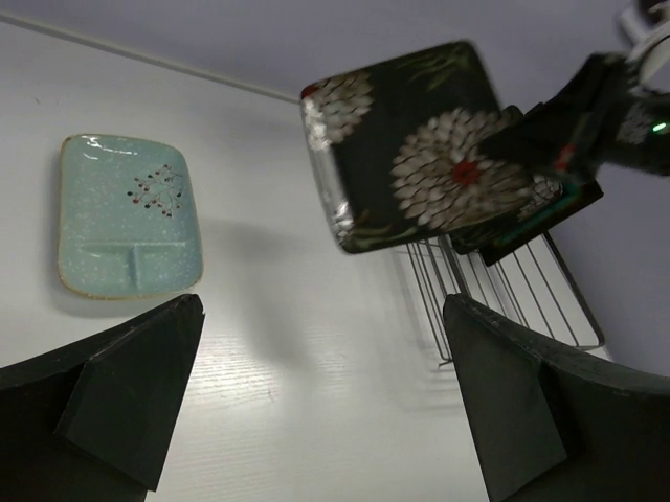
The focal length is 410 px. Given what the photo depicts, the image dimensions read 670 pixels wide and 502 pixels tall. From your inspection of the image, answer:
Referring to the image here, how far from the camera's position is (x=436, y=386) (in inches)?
20.80

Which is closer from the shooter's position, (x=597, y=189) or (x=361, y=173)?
(x=361, y=173)

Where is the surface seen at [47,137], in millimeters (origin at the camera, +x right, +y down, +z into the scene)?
(-331, -136, 462)

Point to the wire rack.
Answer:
(512, 293)

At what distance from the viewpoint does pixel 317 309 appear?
20.01 inches

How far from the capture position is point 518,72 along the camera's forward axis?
0.82 metres

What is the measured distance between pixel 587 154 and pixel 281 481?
0.39 metres

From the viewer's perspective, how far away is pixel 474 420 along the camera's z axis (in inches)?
4.79

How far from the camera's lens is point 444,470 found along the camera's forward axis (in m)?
0.47

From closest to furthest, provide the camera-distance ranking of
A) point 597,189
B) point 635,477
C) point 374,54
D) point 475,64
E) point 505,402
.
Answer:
point 635,477
point 505,402
point 475,64
point 597,189
point 374,54

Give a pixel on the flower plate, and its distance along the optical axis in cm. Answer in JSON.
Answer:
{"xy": [415, 146], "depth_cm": 41.1}

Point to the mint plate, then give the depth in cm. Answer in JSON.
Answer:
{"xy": [129, 228], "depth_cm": 43.7}

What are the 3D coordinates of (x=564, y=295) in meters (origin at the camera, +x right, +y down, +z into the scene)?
(0.452, 0.077, 0.810)

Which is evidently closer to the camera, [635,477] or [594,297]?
[635,477]

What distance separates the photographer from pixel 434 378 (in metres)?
0.54

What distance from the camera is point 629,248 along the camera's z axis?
79.6 centimetres

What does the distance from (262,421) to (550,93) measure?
889 mm

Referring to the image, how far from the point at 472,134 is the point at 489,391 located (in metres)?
0.35

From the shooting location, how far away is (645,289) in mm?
765

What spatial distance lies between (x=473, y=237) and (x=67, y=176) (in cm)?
54.0
